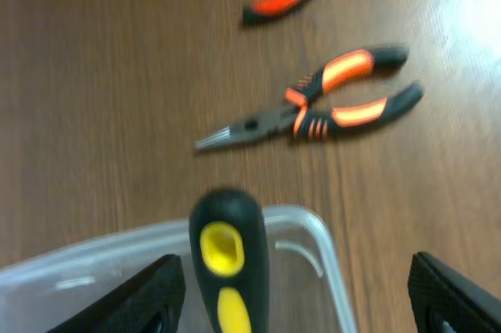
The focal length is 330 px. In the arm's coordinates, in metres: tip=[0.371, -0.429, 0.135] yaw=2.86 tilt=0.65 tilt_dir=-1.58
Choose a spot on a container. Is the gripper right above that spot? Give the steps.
Container: at (32, 294)
Going straight down, the gripper lands at: (338, 234)
Offset right in the image ≈ -0.250 m
Offset up in the image ≈ -0.055 m
Image right, in the arm's axes = (cos(yaw), sin(yaw)) = (cos(2.86), sin(2.86)) = (-0.961, 0.278)
Image up, in the arm's axes = (-sin(yaw), cos(yaw)) = (-0.278, -0.961)
Move = offset right × image right + offset up × image up = -0.250 × (-0.961, 0.278) + (-0.055) × (-0.278, -0.961) = (0.256, -0.017) m
New position = tip + move = (0.371, -0.429) + (0.256, -0.017) = (0.627, -0.446) m
Length of the move = √(0.256² + (-0.017)²) = 0.257 m
Lined up (within 0.02 m)? 0.257 ≥ 0.02, so no
